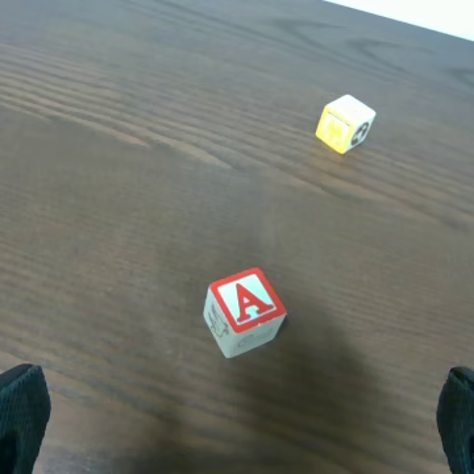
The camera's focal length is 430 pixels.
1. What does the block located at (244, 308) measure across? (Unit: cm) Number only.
3.9
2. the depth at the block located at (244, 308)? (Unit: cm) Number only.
20.7
